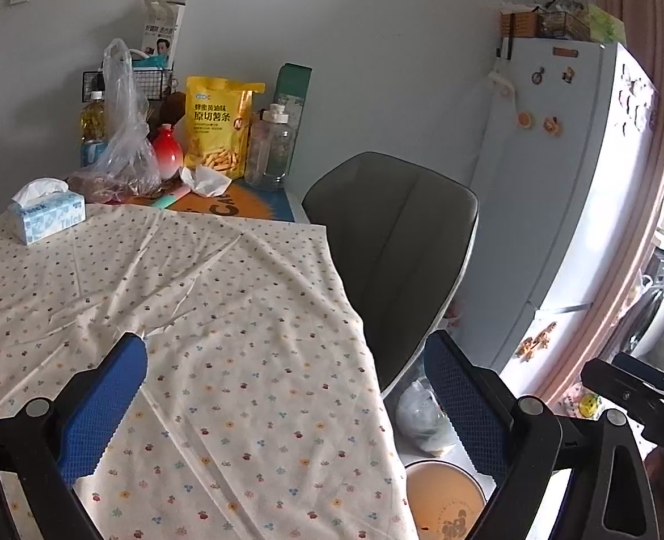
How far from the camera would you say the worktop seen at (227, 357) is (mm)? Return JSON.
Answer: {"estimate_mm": 377}
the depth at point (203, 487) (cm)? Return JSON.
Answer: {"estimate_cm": 23.7}
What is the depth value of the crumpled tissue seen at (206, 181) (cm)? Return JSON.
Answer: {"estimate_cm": 81.4}
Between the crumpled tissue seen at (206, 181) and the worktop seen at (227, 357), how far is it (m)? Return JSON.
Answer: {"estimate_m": 0.577}
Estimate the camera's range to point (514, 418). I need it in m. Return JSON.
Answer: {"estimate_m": 0.073}
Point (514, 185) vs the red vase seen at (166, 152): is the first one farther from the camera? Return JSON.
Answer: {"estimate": true}
